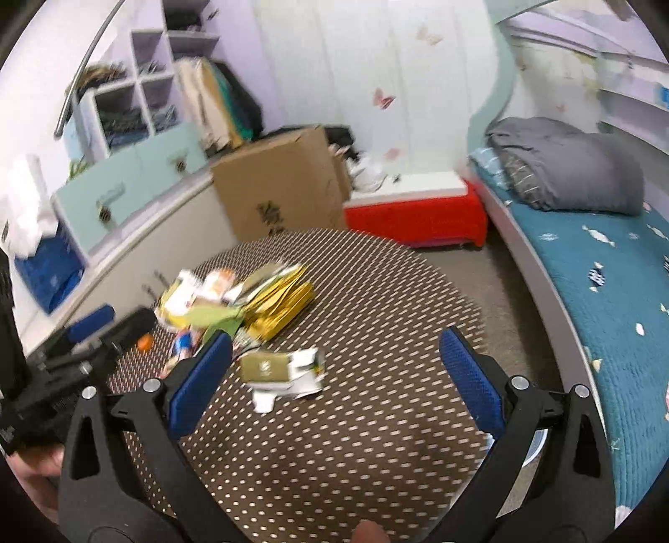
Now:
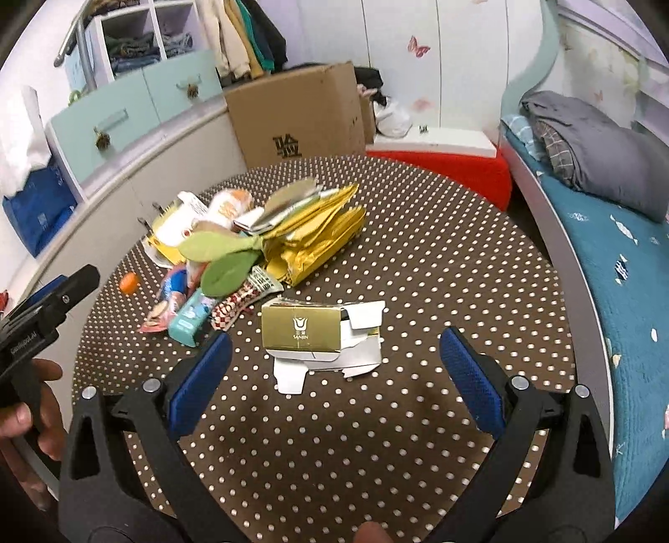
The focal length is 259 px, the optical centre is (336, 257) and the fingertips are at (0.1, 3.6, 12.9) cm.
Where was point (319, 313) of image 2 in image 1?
[276, 358]
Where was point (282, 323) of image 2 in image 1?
[254, 365]
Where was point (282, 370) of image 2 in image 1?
[259, 397]
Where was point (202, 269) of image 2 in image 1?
[202, 332]
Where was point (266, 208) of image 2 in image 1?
[245, 286]
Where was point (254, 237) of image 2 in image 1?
[237, 309]
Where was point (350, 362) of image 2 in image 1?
[300, 388]
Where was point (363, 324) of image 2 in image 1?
[301, 363]
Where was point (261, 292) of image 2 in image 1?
[244, 347]
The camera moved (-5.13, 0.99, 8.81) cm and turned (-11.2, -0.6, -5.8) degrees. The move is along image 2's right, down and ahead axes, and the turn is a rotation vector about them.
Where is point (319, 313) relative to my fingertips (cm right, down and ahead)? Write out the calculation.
Same point in image 1: (276, 358)
Lens distortion: too large to triangulate
Depth ~ 15.1 cm
Right of the camera = (x - centre x) * depth / focal length = (319 - 336) * 15.1 / 259 = -1.0 cm
Down from the camera = (y - centre y) * depth / focal length = (313 - 257) * 15.1 / 259 = 3.3 cm
Offset = (right, down, depth) - fingertips = (-1.0, 3.3, 15.1) - (0.1, 3.6, 12.9) = (-1.1, -0.3, 2.2) cm
Between the fingers? no
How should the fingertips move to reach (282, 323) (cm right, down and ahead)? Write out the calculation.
Same point in image 1: (254, 365)
Lens distortion: too large to triangulate
Depth ~ 15.2 cm
Right of the camera ~ -3.3 cm
Down from the camera ~ 4.1 cm
Offset = (right, down, depth) - fingertips = (-3.3, 4.1, 15.2) - (0.1, 3.6, 12.9) = (-3.4, 0.5, 2.3) cm
Between the fingers? no
